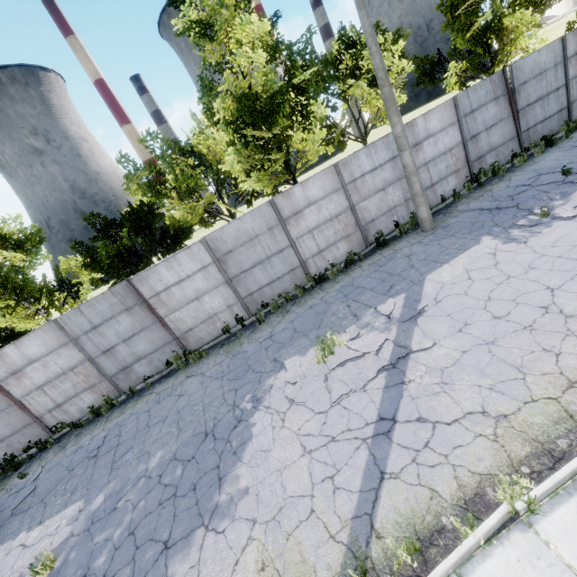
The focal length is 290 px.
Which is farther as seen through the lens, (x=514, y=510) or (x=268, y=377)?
(x=268, y=377)

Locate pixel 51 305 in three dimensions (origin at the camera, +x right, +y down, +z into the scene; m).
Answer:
(-9.48, 0.67, 11.55)

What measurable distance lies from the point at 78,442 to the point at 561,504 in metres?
12.4

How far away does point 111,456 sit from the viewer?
26.9ft

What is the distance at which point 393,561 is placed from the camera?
3.59m

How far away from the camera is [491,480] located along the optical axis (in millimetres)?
3820

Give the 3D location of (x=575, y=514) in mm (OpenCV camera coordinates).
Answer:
(3209, 2524, 3225)

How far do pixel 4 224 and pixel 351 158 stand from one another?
48.3 ft

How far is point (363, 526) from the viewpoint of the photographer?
404 cm

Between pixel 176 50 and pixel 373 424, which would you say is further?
pixel 176 50

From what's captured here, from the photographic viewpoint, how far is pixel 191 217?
16.7 m

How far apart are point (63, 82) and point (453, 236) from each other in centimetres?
9491

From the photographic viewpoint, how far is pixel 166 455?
282 inches

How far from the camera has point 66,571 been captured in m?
5.67

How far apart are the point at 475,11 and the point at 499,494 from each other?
65.7 feet

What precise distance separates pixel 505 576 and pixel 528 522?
2.12 ft

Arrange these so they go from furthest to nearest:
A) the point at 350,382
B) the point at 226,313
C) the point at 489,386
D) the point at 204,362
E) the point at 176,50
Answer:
the point at 176,50, the point at 226,313, the point at 204,362, the point at 350,382, the point at 489,386

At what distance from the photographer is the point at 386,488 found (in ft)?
14.1

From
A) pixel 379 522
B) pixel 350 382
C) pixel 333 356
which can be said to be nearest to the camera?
pixel 379 522

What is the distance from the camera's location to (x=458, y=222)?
416 inches

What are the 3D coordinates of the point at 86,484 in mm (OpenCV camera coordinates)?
(-5380, 5212, 7668)

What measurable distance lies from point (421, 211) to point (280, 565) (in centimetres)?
1077

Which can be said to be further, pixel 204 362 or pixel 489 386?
pixel 204 362
